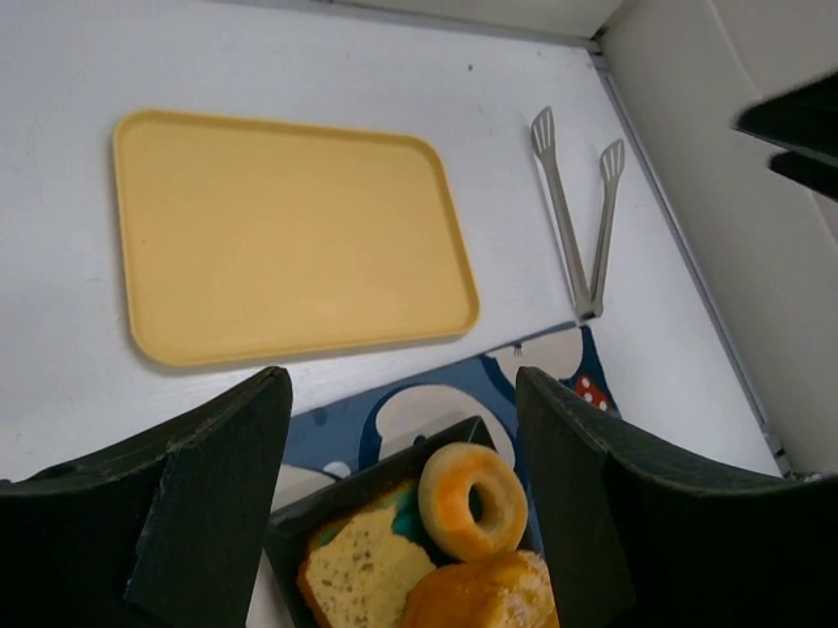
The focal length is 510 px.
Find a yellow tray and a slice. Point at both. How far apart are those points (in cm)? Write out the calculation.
Yellow tray: pixel (278, 238), depth: about 44.2 cm
Slice: pixel (356, 581), depth: about 34.4 cm
Offset across the image: about 26.0 cm
Depth offset = 44.2 - 34.4 = 9.8 cm
Distance = sqrt(offset across the image^2 + depth offset^2) = sqrt(26.0^2 + 9.8^2) = 27.8 cm
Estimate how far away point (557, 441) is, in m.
0.102
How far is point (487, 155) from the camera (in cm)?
60.0
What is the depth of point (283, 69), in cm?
50.5
